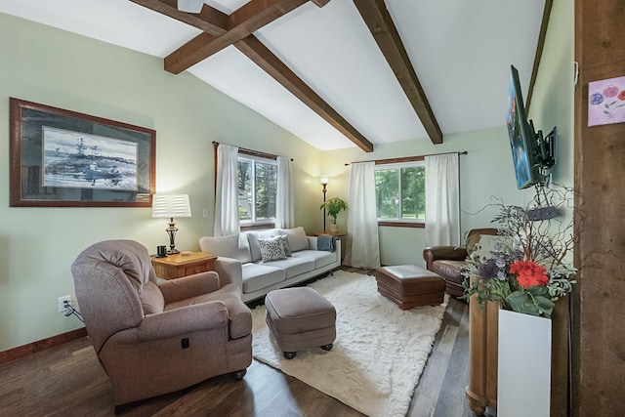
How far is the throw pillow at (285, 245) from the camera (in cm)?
394.1
